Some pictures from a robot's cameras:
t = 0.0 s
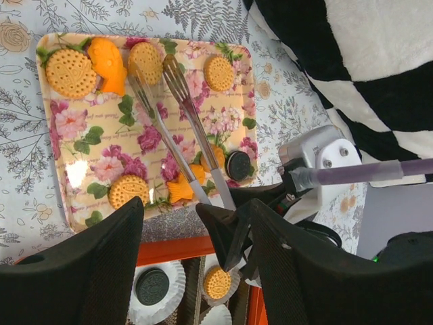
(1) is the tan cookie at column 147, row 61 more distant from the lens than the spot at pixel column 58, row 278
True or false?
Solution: True
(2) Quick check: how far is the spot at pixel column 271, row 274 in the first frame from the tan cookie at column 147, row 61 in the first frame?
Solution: Roughly 30.0 cm
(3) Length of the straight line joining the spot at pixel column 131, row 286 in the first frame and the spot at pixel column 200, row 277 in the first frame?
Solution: Roughly 27.9 cm
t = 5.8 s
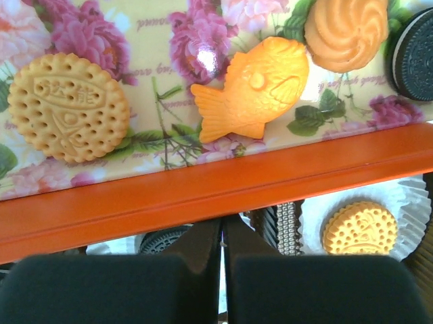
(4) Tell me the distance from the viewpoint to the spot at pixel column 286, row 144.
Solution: Roughly 15.0 cm
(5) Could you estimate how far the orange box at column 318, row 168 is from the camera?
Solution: Roughly 12.4 cm
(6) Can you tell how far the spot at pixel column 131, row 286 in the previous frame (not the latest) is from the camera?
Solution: Roughly 12.3 cm
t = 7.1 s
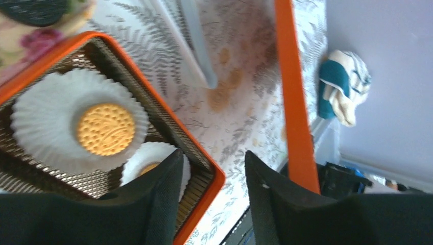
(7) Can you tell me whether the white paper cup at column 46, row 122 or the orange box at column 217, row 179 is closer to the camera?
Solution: The white paper cup
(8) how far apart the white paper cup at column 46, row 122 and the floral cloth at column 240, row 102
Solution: Roughly 24.5 cm
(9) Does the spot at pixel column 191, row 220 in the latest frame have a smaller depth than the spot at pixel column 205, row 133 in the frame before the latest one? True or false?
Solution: False
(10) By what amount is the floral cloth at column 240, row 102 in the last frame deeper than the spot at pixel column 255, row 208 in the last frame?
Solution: Roughly 23.7 cm
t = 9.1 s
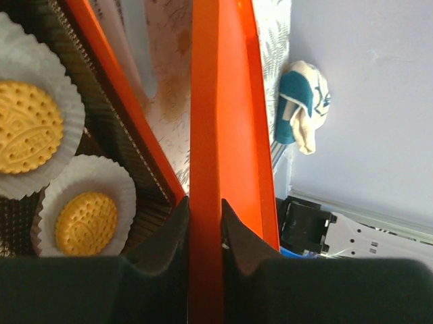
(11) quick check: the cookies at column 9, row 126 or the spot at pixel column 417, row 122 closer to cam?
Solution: The cookies at column 9, row 126
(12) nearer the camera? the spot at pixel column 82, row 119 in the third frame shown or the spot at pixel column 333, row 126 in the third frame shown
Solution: The spot at pixel column 82, row 119 in the third frame shown
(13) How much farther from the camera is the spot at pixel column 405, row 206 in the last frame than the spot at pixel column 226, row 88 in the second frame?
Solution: 62.2 cm
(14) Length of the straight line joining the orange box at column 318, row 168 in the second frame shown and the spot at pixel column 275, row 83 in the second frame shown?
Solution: Roughly 4.3 cm
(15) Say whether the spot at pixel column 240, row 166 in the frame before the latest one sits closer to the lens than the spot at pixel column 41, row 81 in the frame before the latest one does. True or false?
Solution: False
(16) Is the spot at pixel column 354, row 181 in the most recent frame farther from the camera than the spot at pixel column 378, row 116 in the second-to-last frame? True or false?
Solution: True
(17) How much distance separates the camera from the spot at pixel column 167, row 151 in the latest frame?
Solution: Roughly 29.5 cm
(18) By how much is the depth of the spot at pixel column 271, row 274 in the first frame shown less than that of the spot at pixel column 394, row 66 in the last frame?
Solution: 47.3 cm
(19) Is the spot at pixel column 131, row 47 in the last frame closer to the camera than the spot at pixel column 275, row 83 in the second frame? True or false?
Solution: False
